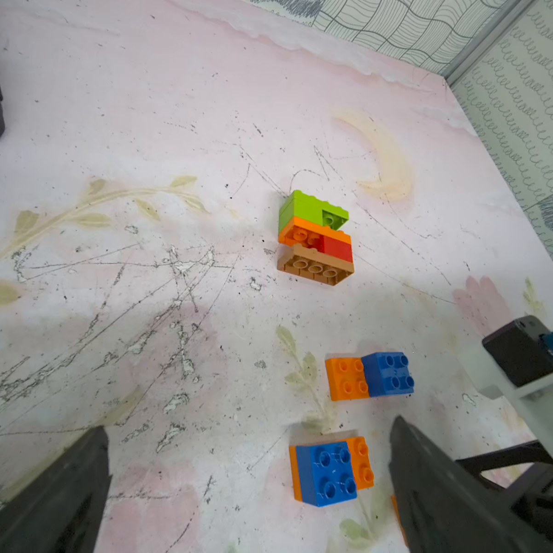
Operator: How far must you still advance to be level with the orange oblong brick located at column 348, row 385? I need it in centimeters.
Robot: Around 12.6 cm
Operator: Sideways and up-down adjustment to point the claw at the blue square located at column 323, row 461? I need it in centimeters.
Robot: 4.8 cm to the right / 11.2 cm down
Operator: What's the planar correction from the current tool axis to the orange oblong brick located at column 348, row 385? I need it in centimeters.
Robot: 8.0 cm to the right / 10.8 cm down
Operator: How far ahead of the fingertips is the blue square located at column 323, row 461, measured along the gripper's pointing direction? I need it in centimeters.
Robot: Around 6.7 cm
